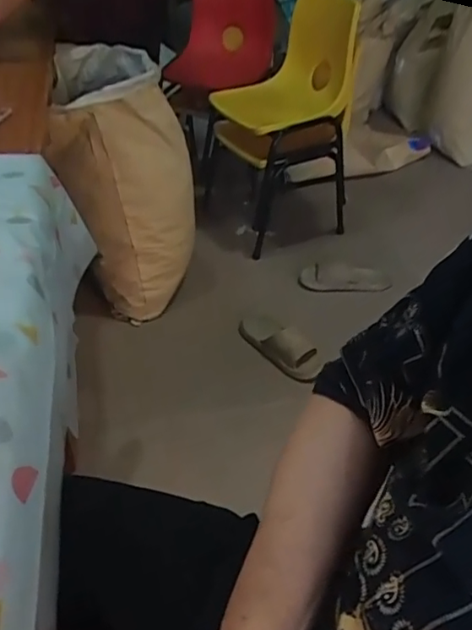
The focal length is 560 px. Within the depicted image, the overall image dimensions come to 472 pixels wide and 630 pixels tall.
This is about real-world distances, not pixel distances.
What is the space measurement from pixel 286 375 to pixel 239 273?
15.60 inches

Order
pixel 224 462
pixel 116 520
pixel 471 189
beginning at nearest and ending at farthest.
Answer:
1. pixel 116 520
2. pixel 224 462
3. pixel 471 189

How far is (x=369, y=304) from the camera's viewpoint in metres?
1.50

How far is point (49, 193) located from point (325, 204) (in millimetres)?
1049

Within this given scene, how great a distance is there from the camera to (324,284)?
152.6 cm

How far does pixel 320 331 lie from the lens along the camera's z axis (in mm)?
1378

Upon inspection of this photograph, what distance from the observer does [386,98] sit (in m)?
2.37

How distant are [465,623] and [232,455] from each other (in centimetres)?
96.5

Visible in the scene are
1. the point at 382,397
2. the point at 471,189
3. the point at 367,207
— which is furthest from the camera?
the point at 471,189

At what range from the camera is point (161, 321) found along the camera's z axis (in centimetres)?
146.1

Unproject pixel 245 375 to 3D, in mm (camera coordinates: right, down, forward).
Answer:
(22, 143, 1303)

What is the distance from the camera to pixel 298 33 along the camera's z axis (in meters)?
1.49

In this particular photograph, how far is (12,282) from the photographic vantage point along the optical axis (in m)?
0.64

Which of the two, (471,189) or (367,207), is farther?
(471,189)

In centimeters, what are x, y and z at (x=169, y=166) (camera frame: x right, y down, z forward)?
(-15.7, -35.0, 133.0)

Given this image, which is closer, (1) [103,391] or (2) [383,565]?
(2) [383,565]

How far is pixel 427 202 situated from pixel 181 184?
3.273 ft

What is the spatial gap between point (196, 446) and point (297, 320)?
41.4 centimetres

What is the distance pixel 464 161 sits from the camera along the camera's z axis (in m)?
2.03

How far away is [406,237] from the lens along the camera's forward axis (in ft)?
6.14

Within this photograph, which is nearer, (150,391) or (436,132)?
(150,391)

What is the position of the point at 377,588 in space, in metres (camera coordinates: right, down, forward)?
(0.071, 0.138, 0.276)

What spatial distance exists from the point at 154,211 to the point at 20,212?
0.62m
